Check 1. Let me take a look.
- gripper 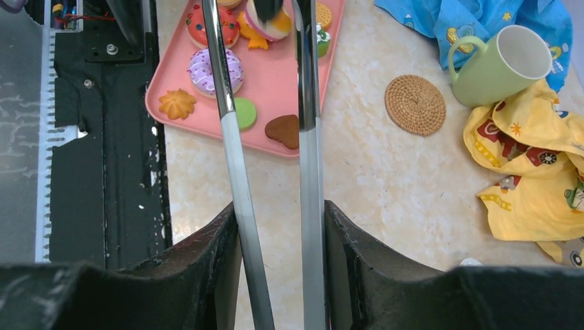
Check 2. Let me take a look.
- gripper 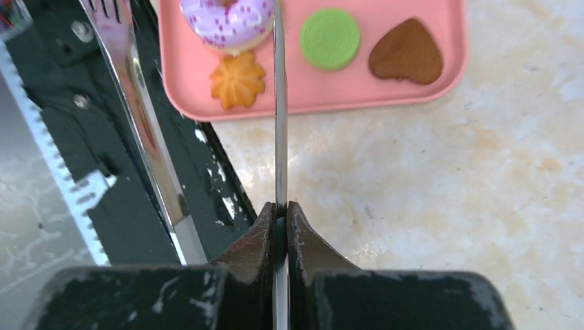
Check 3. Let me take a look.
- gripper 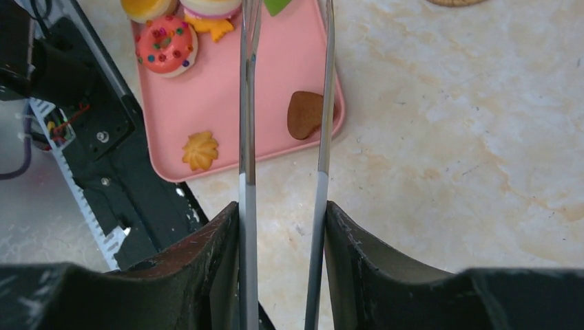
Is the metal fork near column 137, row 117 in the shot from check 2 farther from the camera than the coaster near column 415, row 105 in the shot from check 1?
Nope.
